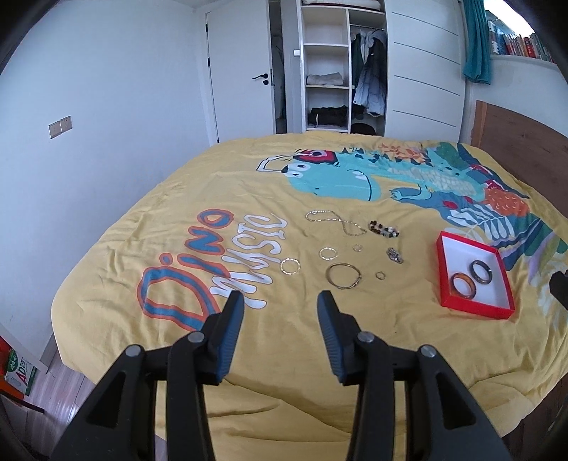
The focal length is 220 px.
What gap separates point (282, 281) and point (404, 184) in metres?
0.608

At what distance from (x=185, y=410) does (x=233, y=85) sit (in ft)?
7.762

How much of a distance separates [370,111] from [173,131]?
5.692ft

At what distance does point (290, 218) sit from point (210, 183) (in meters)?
0.376

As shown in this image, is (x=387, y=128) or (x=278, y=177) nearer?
(x=278, y=177)

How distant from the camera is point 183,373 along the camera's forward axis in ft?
0.189

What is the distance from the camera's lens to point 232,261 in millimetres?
434

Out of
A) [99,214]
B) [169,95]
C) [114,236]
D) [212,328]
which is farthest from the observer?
[169,95]

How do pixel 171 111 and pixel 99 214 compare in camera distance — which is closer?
pixel 99 214

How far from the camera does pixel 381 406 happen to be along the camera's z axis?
0.045 m

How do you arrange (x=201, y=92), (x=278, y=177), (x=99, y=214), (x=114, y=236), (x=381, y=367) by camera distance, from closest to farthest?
(x=381, y=367), (x=114, y=236), (x=278, y=177), (x=99, y=214), (x=201, y=92)

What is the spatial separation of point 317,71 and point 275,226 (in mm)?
1933

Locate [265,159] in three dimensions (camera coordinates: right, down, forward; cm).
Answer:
(-7.0, -36.0, 93.3)

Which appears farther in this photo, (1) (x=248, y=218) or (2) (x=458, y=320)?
(1) (x=248, y=218)

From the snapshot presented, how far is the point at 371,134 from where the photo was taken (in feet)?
5.930

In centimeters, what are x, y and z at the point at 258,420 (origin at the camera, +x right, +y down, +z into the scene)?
(-2.7, 21.7, 19.2)

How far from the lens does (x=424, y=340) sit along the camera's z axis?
10.78 inches

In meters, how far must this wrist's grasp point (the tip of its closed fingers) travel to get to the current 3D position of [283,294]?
0.251

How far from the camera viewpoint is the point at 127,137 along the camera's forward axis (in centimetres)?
118.4

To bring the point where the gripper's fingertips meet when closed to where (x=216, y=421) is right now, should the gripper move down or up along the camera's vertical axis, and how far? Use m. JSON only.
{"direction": "down", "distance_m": 0.190}

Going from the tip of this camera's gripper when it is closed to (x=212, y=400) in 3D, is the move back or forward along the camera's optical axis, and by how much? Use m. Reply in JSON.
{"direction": "forward", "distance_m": 0.088}

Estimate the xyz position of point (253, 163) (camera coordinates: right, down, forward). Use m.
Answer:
(-0.117, -0.324, 0.893)

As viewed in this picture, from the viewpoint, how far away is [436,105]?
1159 millimetres

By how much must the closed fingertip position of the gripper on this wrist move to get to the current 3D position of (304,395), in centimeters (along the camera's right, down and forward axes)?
(3.1, 17.4, 10.4)

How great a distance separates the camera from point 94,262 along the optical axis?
44.8 centimetres

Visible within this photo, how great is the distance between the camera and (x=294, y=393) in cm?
23.8

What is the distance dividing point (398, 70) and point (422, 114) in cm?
40.3
